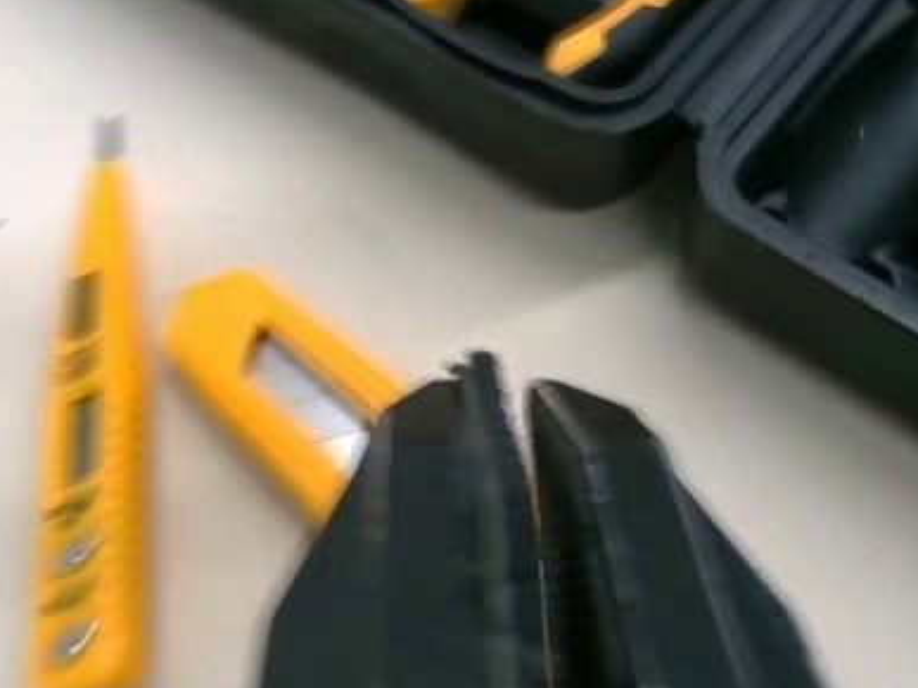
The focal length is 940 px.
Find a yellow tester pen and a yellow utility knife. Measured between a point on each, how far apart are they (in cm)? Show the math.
Yellow tester pen: pixel (91, 546), depth ≈ 15.7 cm
Yellow utility knife: pixel (295, 392), depth ≈ 17.0 cm
Gap in the image plane ≈ 4.2 cm
Depth gap = 17.0 − 15.7 = 1.3 cm
Straight-line distance = √(gap in the image plane² + depth gap²) = √(4.2² + 1.3²) = 4.4 cm
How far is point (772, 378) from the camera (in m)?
0.168
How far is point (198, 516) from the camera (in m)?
0.164
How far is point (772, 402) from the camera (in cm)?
16.6
